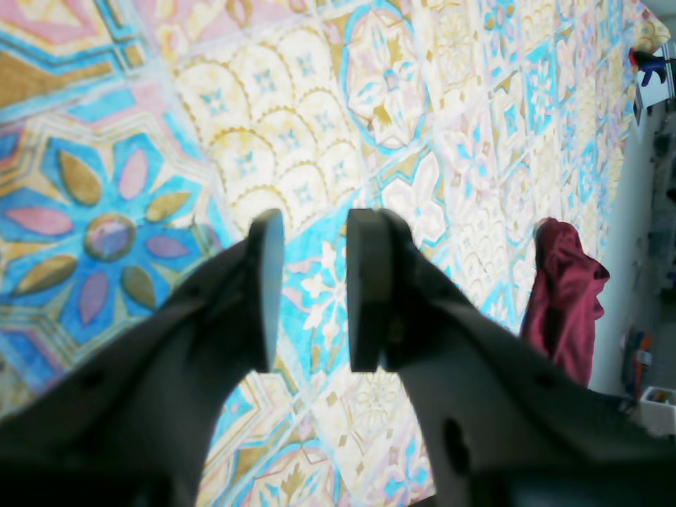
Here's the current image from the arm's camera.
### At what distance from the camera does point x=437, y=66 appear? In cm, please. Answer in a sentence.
The range from the camera to point x=437, y=66 is 27.2 centimeters.

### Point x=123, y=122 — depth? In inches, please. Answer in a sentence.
From the lens, point x=123, y=122 is about 5.3 inches away.

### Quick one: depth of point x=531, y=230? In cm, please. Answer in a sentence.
Point x=531, y=230 has a depth from the camera of 44.7 centimeters.

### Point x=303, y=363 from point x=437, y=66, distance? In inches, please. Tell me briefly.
Straight-line distance, point x=303, y=363 to point x=437, y=66: 8.7 inches.

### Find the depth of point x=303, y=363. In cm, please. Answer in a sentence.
Along the camera's viewing axis, point x=303, y=363 is 20.8 centimeters out.

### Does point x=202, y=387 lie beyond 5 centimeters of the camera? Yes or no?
Yes

